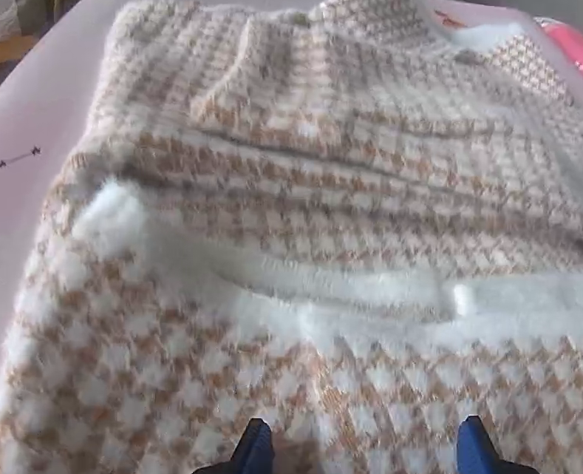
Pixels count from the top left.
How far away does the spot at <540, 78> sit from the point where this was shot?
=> Depth: 0.378 m.
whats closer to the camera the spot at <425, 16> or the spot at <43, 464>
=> The spot at <43, 464> is closer to the camera.
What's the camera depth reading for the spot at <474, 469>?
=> Approximately 0.089 m.
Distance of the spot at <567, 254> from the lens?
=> The camera is 0.221 m from the spot at <567, 254>.
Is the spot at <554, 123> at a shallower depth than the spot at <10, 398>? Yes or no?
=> No
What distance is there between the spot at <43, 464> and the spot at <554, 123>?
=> Straight line: 0.374 m.
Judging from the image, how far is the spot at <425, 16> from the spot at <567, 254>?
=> About 0.279 m apart.
